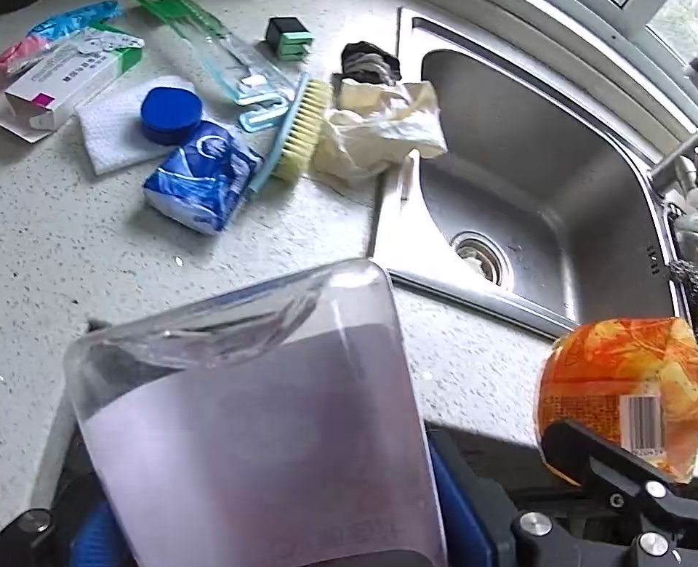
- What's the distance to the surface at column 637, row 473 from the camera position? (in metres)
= 0.107
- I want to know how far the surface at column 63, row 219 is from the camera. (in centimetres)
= 23.7
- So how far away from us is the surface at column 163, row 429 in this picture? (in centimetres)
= 7.4
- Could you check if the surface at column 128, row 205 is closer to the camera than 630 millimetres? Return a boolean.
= true
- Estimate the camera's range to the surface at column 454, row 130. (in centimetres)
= 62.1
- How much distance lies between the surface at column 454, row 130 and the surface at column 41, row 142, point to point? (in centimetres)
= 54.0
